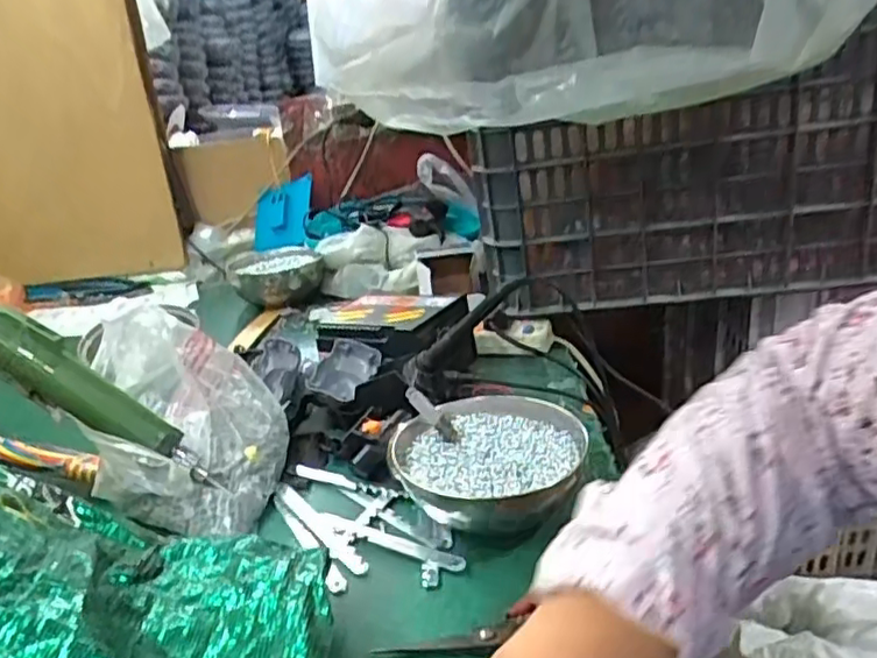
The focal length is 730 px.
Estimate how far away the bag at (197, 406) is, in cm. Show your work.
Edges: (162, 306), (162, 529)
Actual span: about 19.4 cm
Apparent span = 529 - 306 = 223 px
Distance from the camera = focal length * actual span / apparent span = 730 * 19.4 / 223 = 63.5 cm
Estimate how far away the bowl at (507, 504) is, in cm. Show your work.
Edges: (387, 458), (585, 458)
Actual span: about 16.5 cm
Apparent span = 585 - 387 = 198 px
Distance from the camera = focal length * actual span / apparent span = 730 * 16.5 / 198 = 60.8 cm
